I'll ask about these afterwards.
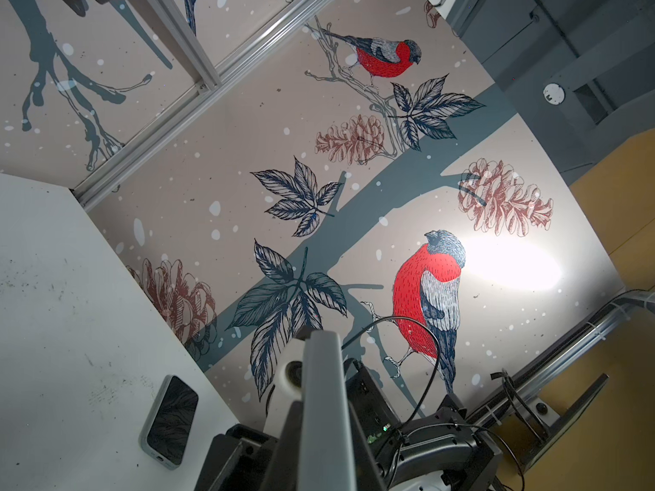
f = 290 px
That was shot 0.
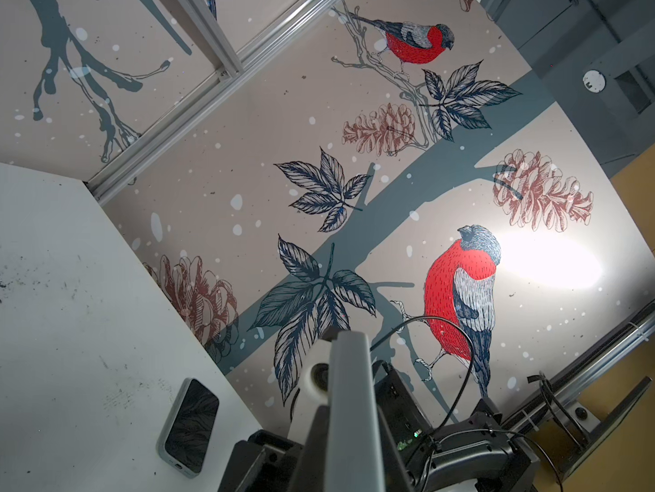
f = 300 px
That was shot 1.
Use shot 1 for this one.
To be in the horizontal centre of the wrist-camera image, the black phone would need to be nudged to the right.
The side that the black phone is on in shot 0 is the left.
